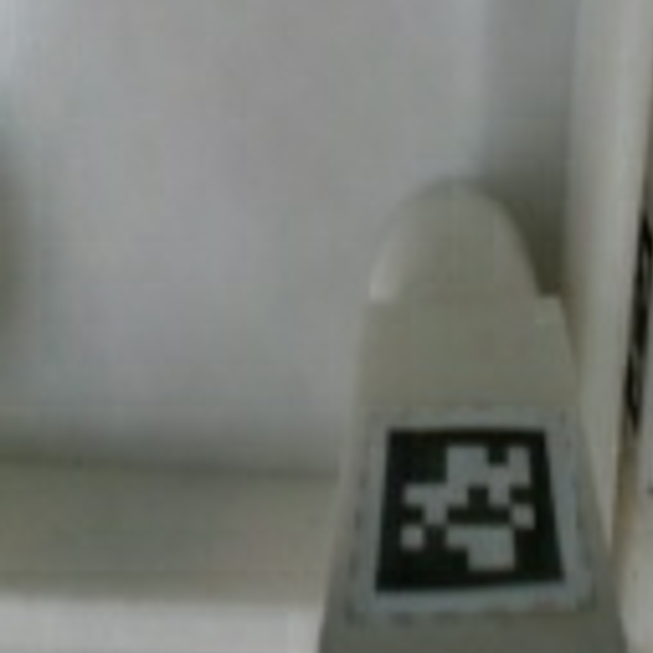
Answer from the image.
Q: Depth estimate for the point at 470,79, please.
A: 0.138 m
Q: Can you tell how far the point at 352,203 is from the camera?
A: 0.146 m
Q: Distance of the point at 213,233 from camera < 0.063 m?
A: no
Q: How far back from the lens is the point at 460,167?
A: 0.142 m
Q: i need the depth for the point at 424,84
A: 0.139 m
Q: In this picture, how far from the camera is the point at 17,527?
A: 0.153 m
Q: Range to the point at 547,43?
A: 0.135 m
